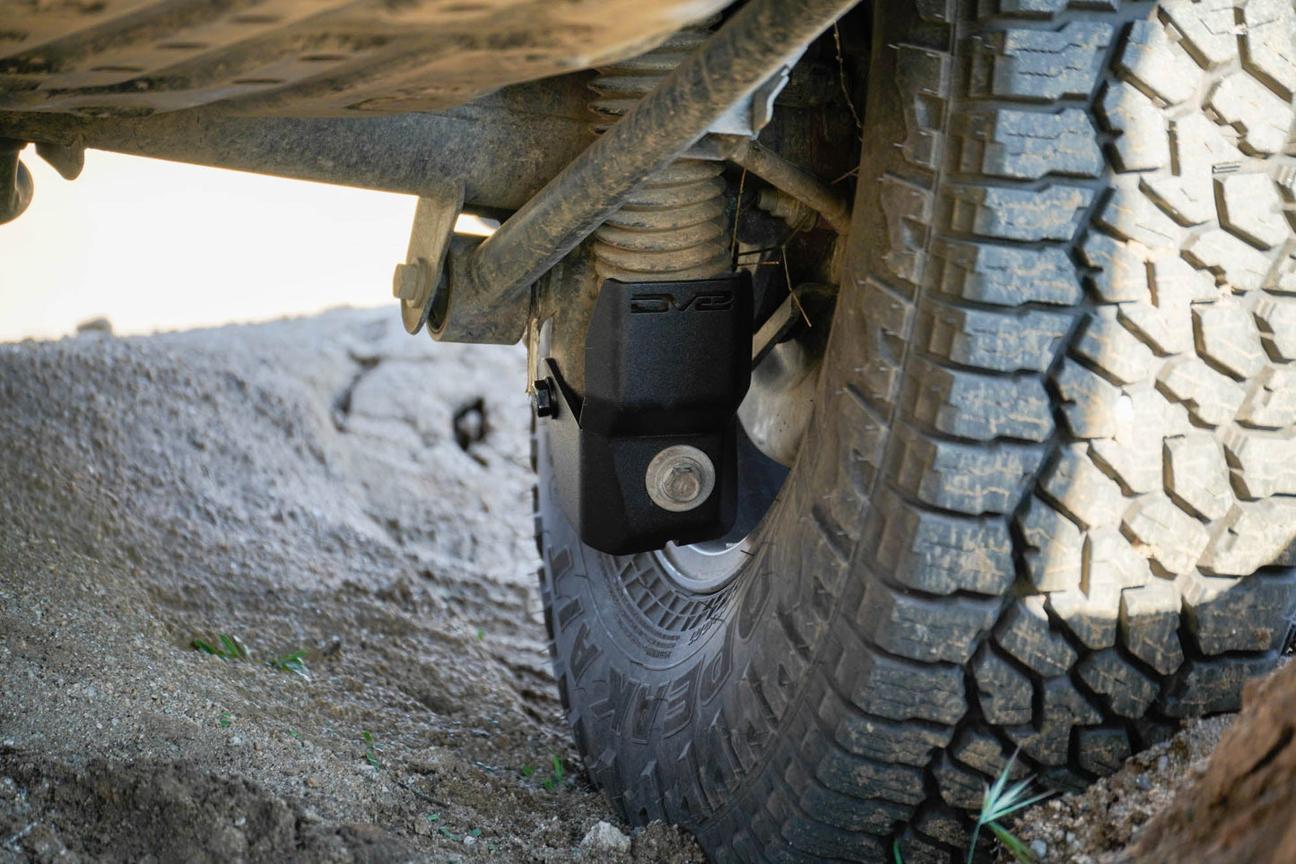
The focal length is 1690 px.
1. How far is the dv8 logo from where the picture was taken?
38.4 in from the camera.
2. Compute the real length of the rusty metal bracket at <428, 256>.
3.6 in end to end.
3. What's your best estimate of how long the dv8 logo is?
2.3 in, roughly.
4. I'm wondering how far the coil spring at <670, 194> is from the rusty metal bracket at <428, 256>.
That's roughly 6.0 in.
